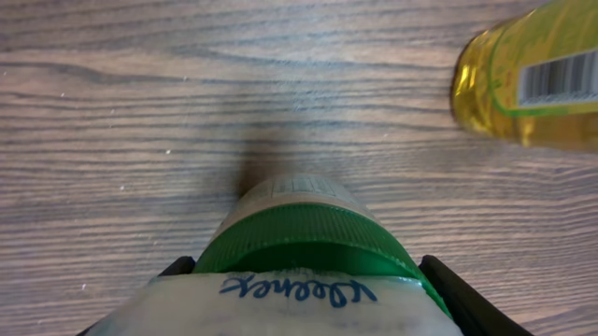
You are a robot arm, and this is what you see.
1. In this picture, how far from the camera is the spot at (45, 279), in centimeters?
15.5
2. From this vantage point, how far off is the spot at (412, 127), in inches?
6.5
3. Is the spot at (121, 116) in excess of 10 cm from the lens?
Yes
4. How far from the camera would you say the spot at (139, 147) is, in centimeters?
15.2
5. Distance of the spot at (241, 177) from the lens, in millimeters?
159
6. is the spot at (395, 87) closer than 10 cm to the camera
No
